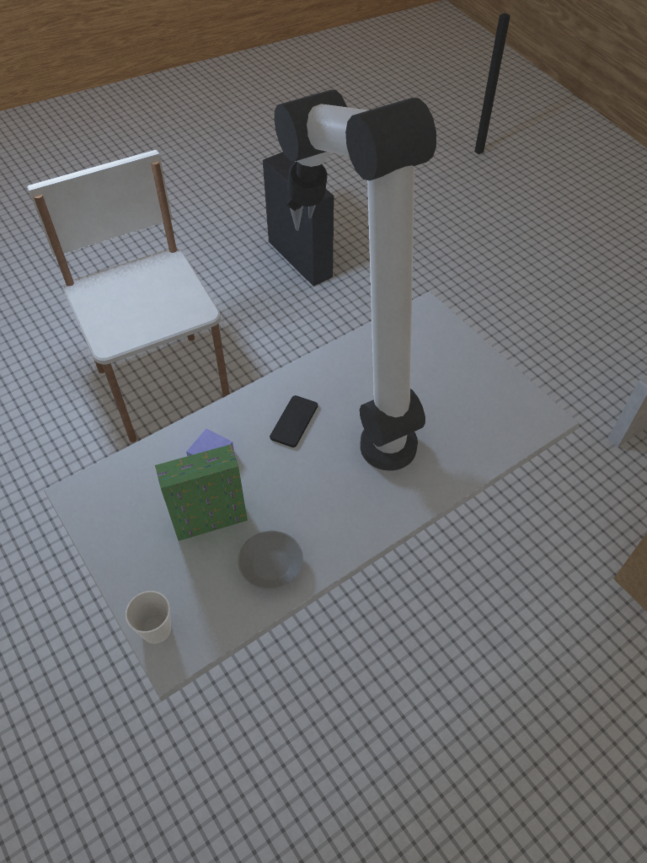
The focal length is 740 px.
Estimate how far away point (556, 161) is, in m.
3.781
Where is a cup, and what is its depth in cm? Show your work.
Location: (149, 616)
Opposite edges: (148, 591), (148, 642)
Size in pixels = 642 - 591 = 51 px
Real size: about 10.1 cm
Distance from the camera = focal length * real size / size in pixels = 740 * 10.1 / 51 = 146.5 cm
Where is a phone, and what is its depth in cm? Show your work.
Location: (293, 421)
Opposite edges: (282, 414), (306, 428)
Size in pixels = sqrt((306 - 282)^2 + (428 - 414)^2) = 28 px
Real size: about 7.3 cm
Distance from the camera = focal length * real size / size in pixels = 740 * 7.3 / 28 = 192.9 cm
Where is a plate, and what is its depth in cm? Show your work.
Location: (270, 560)
Opposite edges: (248, 582), (292, 538)
Size in pixels = sqrt((292 - 248)^2 + (582 - 538)^2) = 62 px
Real size: about 13.8 cm
Distance from the camera = focal length * real size / size in pixels = 740 * 13.8 / 62 = 164.7 cm
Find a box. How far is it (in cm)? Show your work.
Location: (202, 491)
Opposite edges: (166, 503), (240, 482)
Size in pixels = sqrt((240 - 166)^2 + (503 - 482)^2) = 77 px
Real size: about 15.8 cm
Distance from the camera = focal length * real size / size in pixels = 740 * 15.8 / 77 = 151.8 cm
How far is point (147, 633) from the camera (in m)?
1.443
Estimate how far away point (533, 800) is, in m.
2.016
